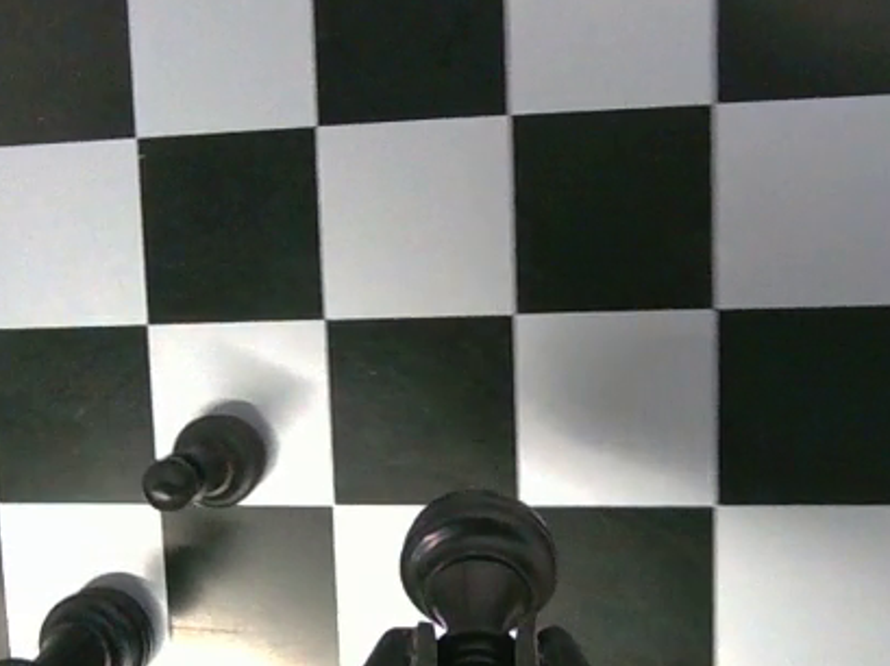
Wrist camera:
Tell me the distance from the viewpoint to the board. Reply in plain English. Roughly 13.4 cm.
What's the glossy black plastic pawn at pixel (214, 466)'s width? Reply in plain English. Around 1.4 cm across.
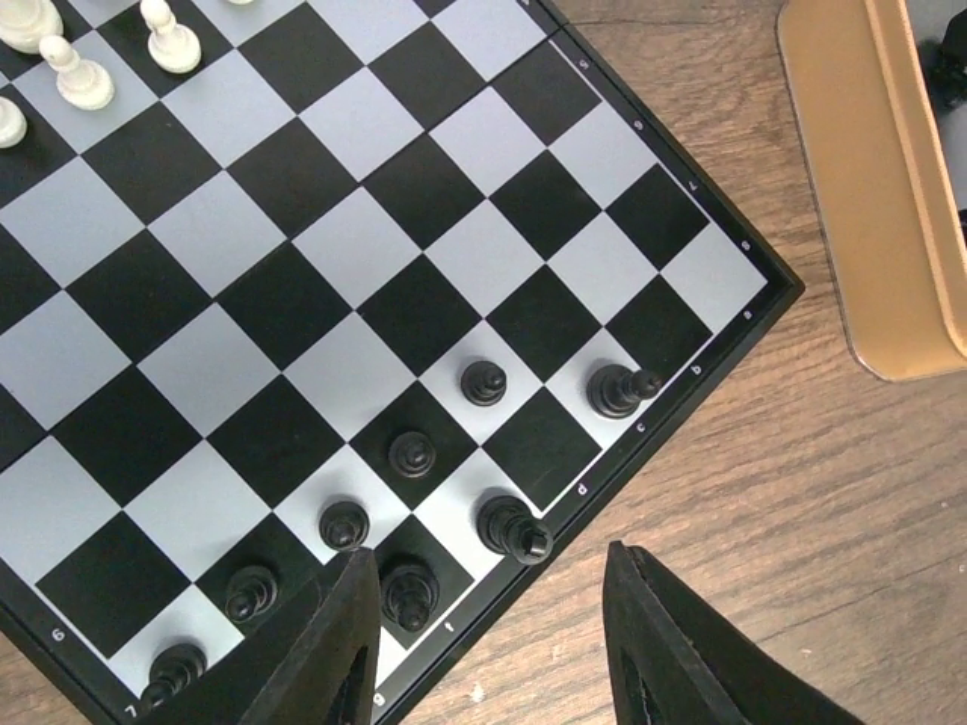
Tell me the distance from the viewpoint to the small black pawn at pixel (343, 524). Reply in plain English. Roughly 18.6 cm.
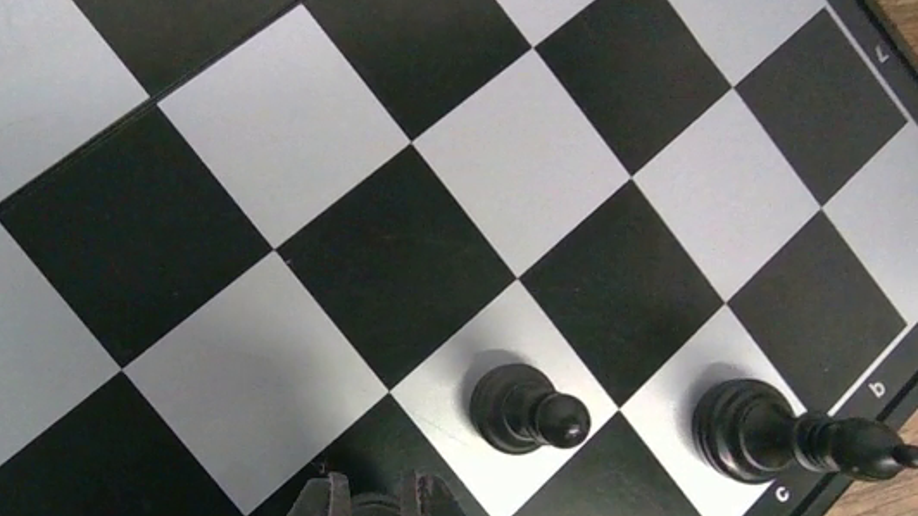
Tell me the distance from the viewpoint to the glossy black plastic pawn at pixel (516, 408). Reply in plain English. Roughly 11.2 cm.
